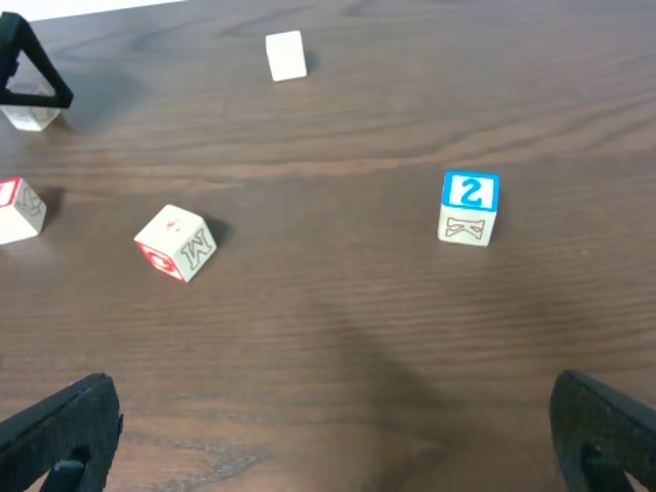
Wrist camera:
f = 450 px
Input: If tape were laid horizontally from the left edge of the picture, which would it reach only using more tape, the plain pale cube at (284, 49) or the block at (8, 209)?
Output: The plain pale cube
Input: Dragging the block at (8, 209) to the left in the image: away from the centre or toward the centre?
Output: Away from the centre
Input: If a loop walks image rows from top to bottom, which of the block at (8, 209) or the plain pale cube at (284, 49) does it hit last?
Output: The block
